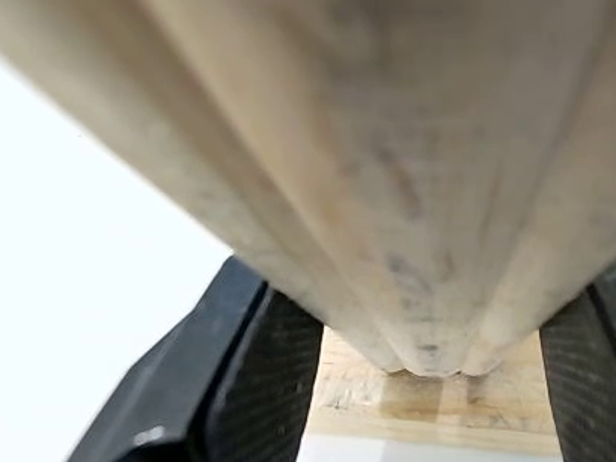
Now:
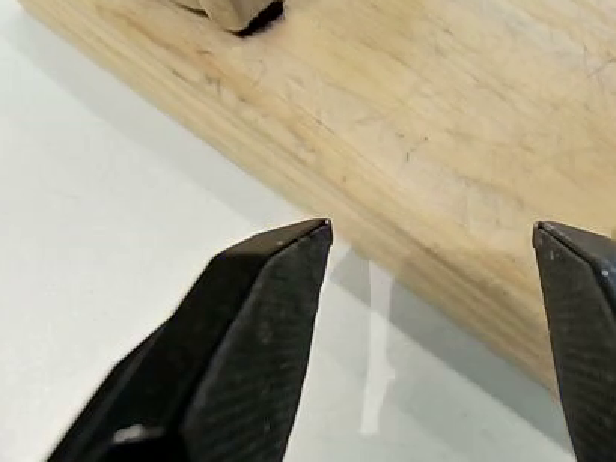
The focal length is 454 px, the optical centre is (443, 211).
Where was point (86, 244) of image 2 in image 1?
out of view
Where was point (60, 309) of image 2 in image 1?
out of view
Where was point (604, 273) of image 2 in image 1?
on the gripper
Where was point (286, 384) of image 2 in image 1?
on the gripper
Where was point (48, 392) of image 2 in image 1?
out of view
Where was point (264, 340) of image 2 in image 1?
on the gripper
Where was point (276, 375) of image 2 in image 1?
on the gripper
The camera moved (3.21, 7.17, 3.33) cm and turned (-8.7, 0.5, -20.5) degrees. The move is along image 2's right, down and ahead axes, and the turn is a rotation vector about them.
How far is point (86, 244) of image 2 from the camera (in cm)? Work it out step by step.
Same point in image 1: out of view, so can't triangulate
Depth by eye ≈ 11.2 cm
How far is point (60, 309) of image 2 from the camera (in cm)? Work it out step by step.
Same point in image 1: out of view, so can't triangulate
Depth by eye ≈ 10.5 cm
